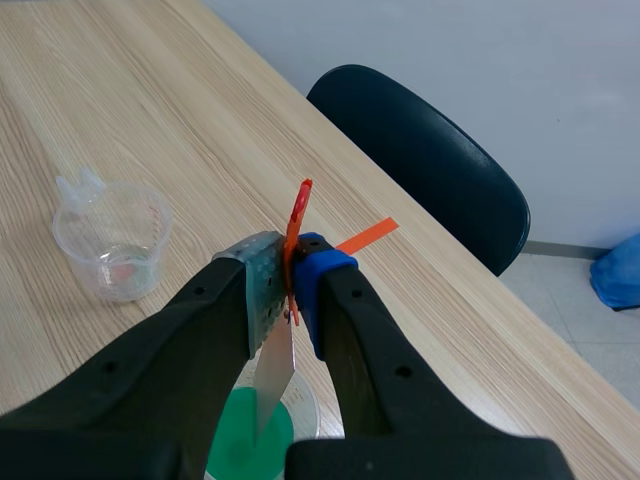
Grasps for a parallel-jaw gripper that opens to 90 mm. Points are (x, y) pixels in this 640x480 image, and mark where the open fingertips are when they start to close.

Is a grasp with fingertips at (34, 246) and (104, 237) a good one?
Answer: Yes

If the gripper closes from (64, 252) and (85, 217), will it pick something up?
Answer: No

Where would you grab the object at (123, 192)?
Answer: [[48, 237], [99, 231]]

